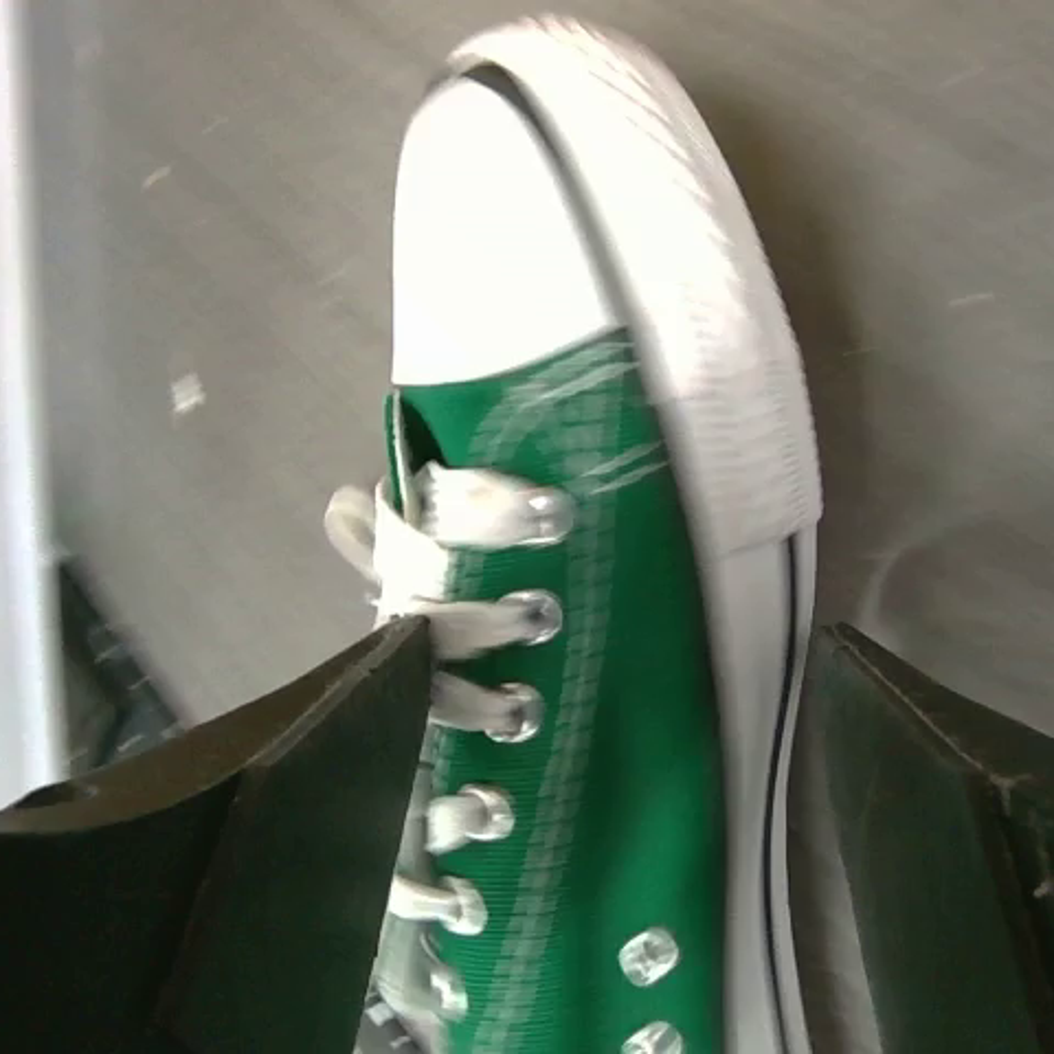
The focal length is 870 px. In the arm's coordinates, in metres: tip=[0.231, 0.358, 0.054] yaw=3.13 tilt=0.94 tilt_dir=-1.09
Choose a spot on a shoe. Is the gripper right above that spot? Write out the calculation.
Shoe: at (593, 506)
Where the gripper would land: (616, 640)
Error right in the image ~ 0.007 m (measured in the arm's xy plane; from this camera angle, the point appears left of the landing spot)
Error up in the image ~ 0.024 m
Image right, in the arm's axes = (cos(yaw), sin(yaw)) = (cos(3.13), sin(3.13)) = (-1.000, 0.012)
Image up, in the arm's axes = (-sin(yaw), cos(yaw)) = (-0.012, -1.000)
Move = error right * image right + error up * image up = 0.007 * (-1.000, 0.012) + 0.024 * (-0.012, -1.000) = (-0.007, -0.024) m
New position = tip + move = (0.231, 0.358) + (-0.007, -0.024) = (0.224, 0.334) m
Length of the move = sqrt((-0.007)**2 + (-0.024)**2) = 0.025 m
Lined up (within 0.02 m)? 0.025 >= 0.02, so no
